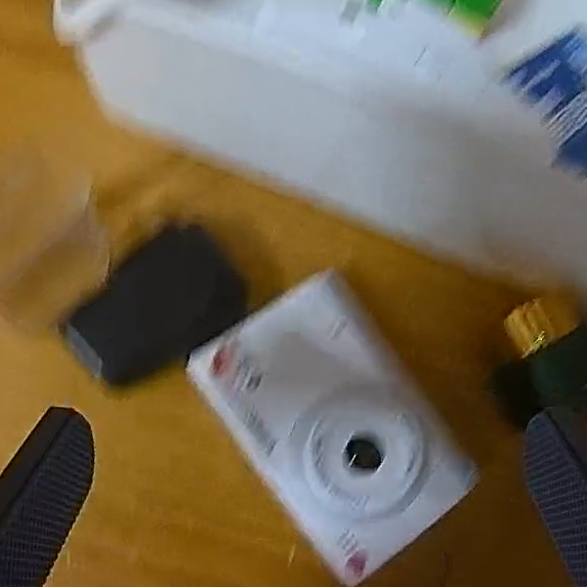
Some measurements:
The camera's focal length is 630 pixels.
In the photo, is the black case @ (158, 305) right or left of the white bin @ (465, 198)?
left
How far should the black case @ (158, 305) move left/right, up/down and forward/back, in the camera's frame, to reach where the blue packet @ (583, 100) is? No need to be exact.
16 centimetres to the right, 8 centimetres up, 5 centimetres forward
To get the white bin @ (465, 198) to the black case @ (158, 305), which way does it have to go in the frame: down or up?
down
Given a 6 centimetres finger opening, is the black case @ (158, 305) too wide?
no
